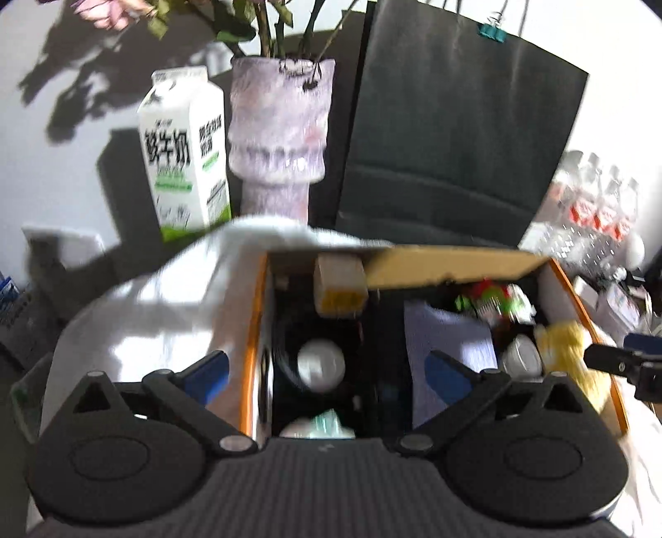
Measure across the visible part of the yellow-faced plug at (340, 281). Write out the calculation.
Physical span ~ 5.5 cm
Edges: (340, 255), (340, 318)
Apparent span = 318 - 255 = 63 px
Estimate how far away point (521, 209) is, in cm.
32.4
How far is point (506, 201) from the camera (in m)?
0.324
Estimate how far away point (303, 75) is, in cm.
25.7
